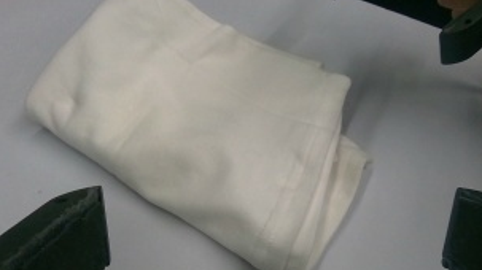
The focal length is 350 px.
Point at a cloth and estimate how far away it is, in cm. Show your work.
Location: (202, 137)
Edge pixels: (76, 32), (349, 202)
Span in pixels = √((349 − 76)² + (202 − 32)²) = 322 px
Real span ≈ 19.3 cm
Depth = focal length × real span / span in pixels = 350 × 19.3 / 322 = 21.0 cm
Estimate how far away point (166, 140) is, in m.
0.191
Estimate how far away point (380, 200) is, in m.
0.226
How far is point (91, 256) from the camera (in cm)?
8.0
